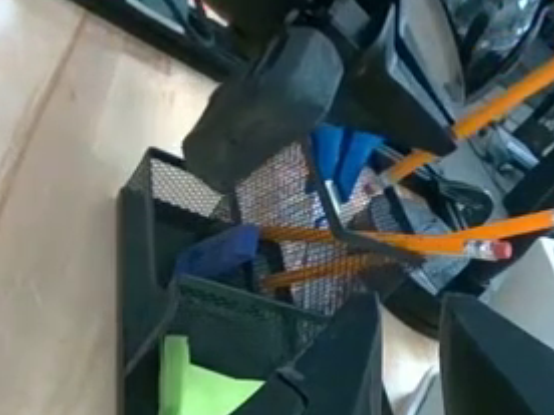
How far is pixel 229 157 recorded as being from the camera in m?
0.205

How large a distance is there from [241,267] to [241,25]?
126 millimetres

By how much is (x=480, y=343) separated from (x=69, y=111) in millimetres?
362

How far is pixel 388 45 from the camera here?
249 millimetres

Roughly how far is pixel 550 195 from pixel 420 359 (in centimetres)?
14.3

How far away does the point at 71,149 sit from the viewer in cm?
37.8

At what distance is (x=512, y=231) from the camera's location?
0.271 m

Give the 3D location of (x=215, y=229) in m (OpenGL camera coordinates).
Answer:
(-0.033, -0.013, -0.376)

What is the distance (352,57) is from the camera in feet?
0.777

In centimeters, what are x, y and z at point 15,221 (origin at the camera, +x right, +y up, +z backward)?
(-11.9, -0.7, -31.6)

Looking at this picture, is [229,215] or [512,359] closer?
[512,359]

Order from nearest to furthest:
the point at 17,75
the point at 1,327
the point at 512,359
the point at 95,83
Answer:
the point at 512,359 < the point at 1,327 < the point at 17,75 < the point at 95,83

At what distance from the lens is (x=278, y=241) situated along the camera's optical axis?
335 mm

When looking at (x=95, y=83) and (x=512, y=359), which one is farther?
(x=95, y=83)

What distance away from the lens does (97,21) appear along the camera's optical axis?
50.6cm

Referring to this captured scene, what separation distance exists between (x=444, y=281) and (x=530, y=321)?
0.187 metres

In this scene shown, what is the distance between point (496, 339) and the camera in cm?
8.3

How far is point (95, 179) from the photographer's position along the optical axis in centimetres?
37.0

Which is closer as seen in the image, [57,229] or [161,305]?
[161,305]

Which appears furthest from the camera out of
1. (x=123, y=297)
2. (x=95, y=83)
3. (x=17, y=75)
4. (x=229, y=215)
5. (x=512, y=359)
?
(x=95, y=83)

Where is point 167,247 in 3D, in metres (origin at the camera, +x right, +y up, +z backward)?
(-0.057, -0.021, -0.358)

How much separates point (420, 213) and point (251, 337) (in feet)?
0.859
